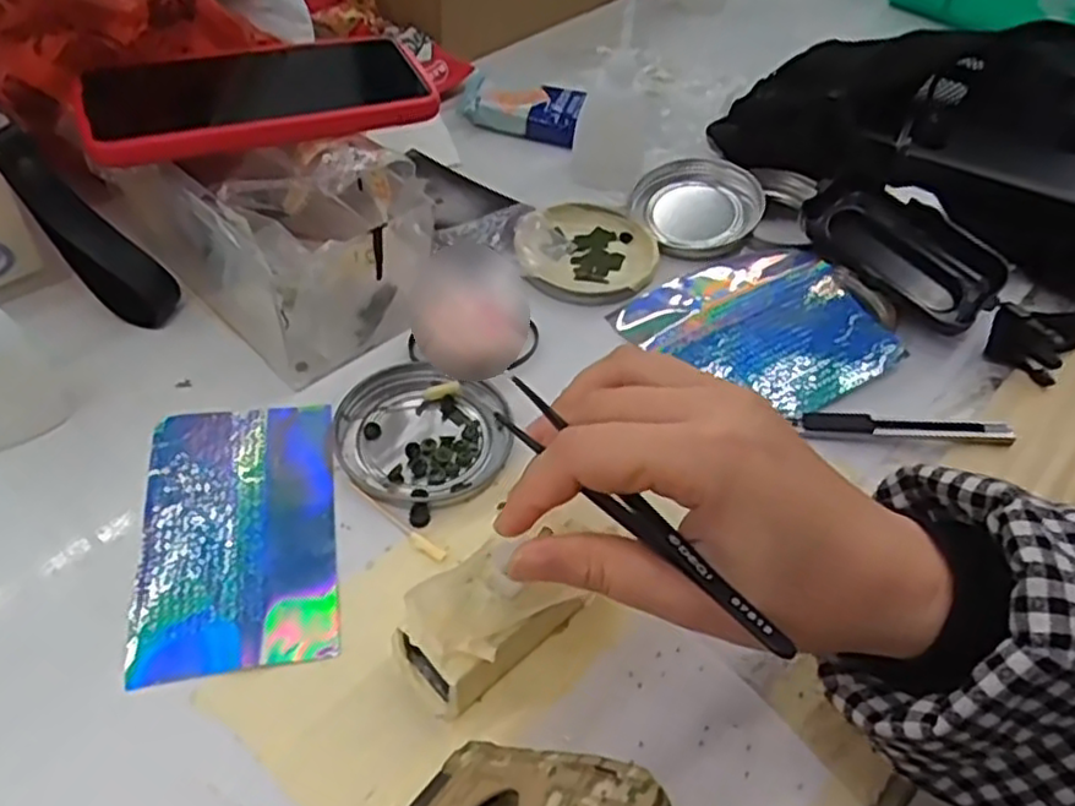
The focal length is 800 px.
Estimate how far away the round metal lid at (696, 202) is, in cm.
49.1
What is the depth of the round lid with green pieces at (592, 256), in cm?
46.1
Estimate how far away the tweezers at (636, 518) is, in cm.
24.7
